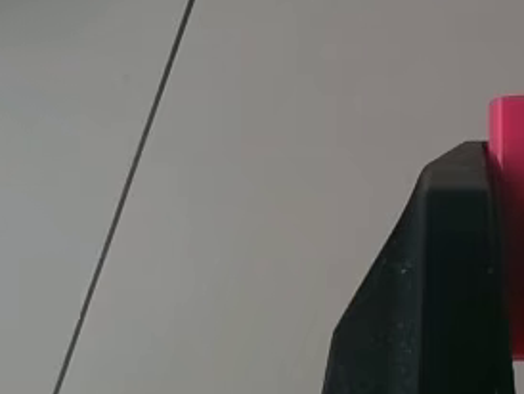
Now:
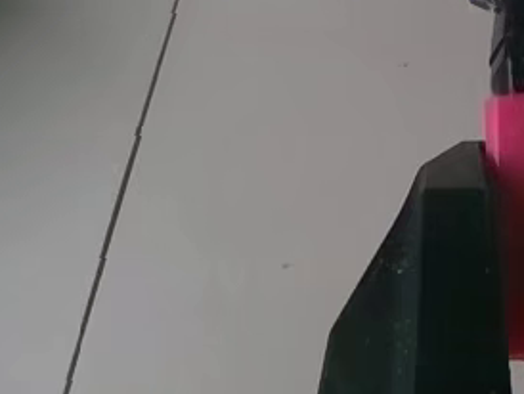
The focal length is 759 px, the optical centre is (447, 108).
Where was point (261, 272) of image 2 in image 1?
[323, 53]
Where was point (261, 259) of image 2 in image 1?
[324, 42]
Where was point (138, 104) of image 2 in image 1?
out of view
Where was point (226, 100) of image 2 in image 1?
out of view
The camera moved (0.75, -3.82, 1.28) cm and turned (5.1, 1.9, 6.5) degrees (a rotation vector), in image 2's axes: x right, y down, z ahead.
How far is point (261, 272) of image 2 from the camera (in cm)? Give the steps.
In image 1: (323, 53)
Lens distortion: small
With the camera's turn undone = (323, 53) rotated by (-5.1, -1.9, -6.5) degrees = (296, 136)
Shift in y = 136 − 272 = -136 px
Pixels from centre = 136 − 108 = 28 px
Depth = (focal length × move down − pixels from centre × move ahead) / shift = (759 × (-3.82) − 28 × 1.28) / (-136) = (-2899.38 − 35.84) / (-136) = -2935.22 / (-136) = 21.6 cm
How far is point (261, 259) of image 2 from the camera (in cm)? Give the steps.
In image 1: (324, 42)
Lens distortion: small
With the camera's turn undone = (324, 42) rotated by (-5.1, -1.9, -6.5) degrees = (296, 125)
Shift in y = 125 − 259 = -134 px
Pixels from centre = 125 − 108 = 17 px
Depth = (focal length × move down − pixels from centre × move ahead) / shift = (759 × (-3.82) − 17 × 1.28) / (-134) = (-2899.38 − 21.76) / (-134) = -2921.14 / (-134) = 21.8 cm
